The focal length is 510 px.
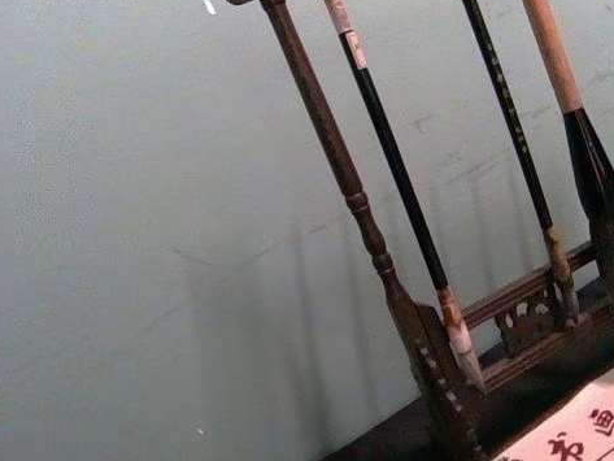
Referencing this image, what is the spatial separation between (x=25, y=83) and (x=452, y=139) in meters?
0.26

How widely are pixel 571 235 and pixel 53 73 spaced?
358 millimetres

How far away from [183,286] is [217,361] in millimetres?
51

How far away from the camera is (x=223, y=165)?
0.31 m

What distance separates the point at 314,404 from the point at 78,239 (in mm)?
176

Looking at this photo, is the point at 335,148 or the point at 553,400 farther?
the point at 553,400

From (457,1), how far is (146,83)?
0.21 meters

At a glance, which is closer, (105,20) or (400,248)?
(105,20)

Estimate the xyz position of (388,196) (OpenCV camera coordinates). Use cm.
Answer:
(5.4, -2.2, 33.5)

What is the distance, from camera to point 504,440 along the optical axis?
0.24 m

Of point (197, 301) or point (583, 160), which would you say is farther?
point (197, 301)

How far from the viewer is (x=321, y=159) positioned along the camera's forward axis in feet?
1.07

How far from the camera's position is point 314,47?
1.034ft

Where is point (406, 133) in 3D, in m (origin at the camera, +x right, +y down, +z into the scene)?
(0.067, -0.065, 0.335)

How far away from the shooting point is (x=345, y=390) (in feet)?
1.12

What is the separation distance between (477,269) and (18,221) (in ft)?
0.95

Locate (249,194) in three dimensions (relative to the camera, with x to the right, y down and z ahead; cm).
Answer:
(-3.4, -2.2, 31.7)

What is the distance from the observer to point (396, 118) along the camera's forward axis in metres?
0.33

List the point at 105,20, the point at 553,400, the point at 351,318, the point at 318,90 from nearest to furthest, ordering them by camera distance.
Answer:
1. the point at 318,90
2. the point at 553,400
3. the point at 105,20
4. the point at 351,318

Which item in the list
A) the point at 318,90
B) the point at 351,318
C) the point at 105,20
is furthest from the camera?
the point at 351,318

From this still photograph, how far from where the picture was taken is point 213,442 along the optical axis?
32.3 cm

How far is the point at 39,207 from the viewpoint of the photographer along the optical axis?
291mm

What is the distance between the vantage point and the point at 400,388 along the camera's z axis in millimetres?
350
